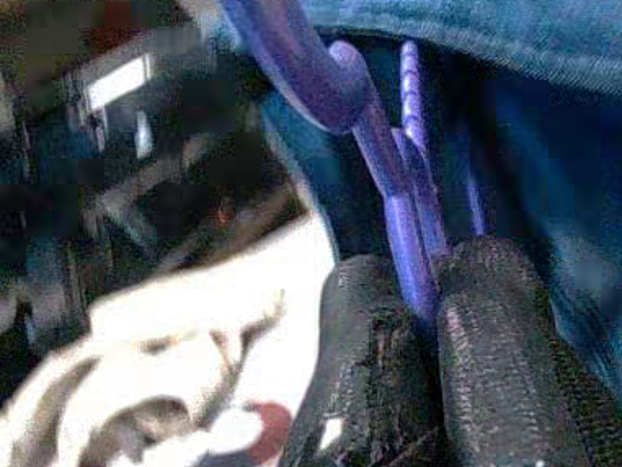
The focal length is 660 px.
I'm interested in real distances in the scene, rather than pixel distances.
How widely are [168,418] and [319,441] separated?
40.6cm

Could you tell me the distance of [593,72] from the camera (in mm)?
123

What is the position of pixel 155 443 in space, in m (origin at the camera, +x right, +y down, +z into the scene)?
(-0.099, 0.135, 0.442)

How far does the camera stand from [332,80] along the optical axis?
6.7 centimetres

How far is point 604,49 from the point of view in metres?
0.12

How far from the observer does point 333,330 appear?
0.07 m

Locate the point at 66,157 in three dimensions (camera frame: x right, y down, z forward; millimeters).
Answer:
(-64, -20, 182)

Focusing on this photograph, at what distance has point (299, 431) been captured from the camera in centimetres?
6.3

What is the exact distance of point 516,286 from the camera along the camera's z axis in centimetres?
7.5

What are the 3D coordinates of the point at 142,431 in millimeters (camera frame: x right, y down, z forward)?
(-107, 128, 443)

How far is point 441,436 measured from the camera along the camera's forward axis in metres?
0.06

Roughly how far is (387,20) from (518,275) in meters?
0.08

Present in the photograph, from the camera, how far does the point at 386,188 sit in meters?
0.09

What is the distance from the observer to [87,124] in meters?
0.18
